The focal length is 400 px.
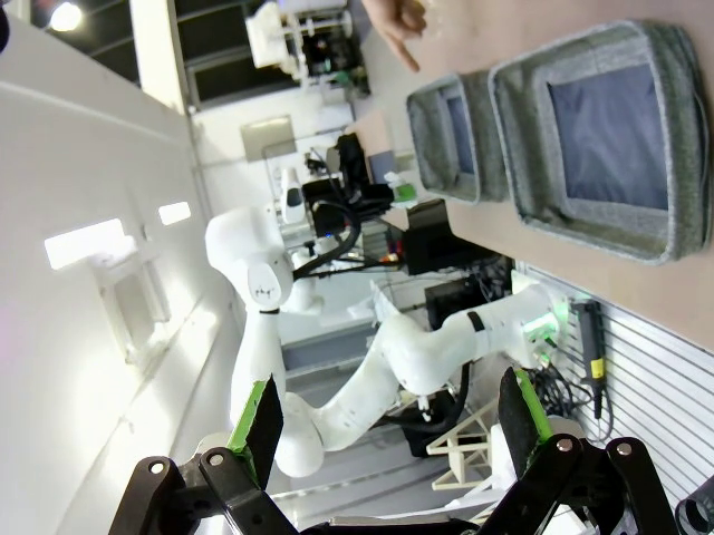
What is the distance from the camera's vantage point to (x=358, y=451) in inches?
155.16

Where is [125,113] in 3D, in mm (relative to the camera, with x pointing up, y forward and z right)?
(1551, 3238, -2166)

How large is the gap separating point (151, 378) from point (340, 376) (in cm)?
288.4

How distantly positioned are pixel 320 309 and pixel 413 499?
2662 millimetres

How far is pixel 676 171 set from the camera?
0.253 m

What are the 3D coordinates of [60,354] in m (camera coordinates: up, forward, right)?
(-0.403, 1.710, -1.521)

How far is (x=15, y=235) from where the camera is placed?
4.950 ft

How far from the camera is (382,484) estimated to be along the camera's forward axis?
362.3 cm

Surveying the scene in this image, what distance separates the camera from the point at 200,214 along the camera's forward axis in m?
5.269

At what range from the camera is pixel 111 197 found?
2.735m

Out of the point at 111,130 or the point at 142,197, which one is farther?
the point at 142,197

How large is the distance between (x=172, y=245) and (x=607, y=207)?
409.6cm

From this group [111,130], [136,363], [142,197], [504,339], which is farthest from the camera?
[142,197]

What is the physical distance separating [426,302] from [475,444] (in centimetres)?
108.9

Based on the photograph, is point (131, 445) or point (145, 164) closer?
point (131, 445)

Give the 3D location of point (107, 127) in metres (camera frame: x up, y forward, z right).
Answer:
(1.247, 2.825, -2.059)

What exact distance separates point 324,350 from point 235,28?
4.919 metres

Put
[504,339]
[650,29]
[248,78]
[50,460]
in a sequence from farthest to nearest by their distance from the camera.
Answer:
1. [248,78]
2. [50,460]
3. [504,339]
4. [650,29]

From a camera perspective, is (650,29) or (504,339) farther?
(504,339)

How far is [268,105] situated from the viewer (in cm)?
558.1

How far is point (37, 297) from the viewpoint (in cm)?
162.1

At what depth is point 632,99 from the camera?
0.336 m

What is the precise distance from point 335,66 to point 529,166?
15.125ft
